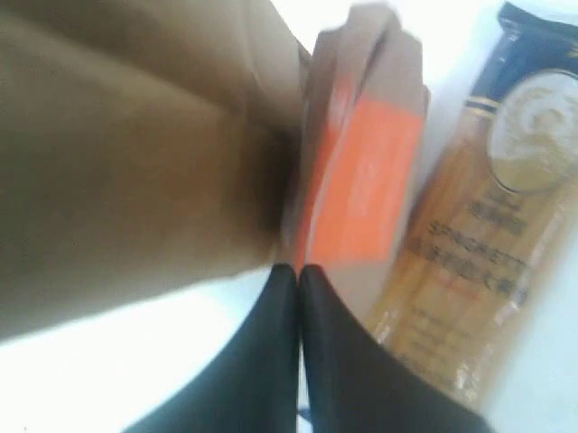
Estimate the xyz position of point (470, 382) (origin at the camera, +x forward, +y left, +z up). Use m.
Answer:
(0.267, -0.109, -0.111)

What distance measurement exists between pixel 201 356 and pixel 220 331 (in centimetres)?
2.2

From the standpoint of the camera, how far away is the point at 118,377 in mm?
321

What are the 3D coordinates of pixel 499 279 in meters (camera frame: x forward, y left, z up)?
(0.267, -0.126, -0.050)

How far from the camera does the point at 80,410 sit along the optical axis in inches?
12.64

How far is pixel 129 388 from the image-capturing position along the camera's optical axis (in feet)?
1.049

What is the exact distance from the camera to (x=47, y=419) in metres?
0.325

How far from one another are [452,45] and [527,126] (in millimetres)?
78

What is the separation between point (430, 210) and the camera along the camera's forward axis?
0.923 ft

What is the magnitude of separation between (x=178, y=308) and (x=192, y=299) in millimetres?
13

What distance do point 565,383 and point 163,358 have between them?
0.846ft

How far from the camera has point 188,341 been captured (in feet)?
1.050

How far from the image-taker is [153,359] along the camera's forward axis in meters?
0.322

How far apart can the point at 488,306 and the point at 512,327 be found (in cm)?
1.8

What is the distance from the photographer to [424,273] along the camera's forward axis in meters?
0.278

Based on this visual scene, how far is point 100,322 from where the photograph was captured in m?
0.335

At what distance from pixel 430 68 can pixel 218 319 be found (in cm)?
23.1

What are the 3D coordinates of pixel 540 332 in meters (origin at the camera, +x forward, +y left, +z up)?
(0.269, -0.151, -0.082)
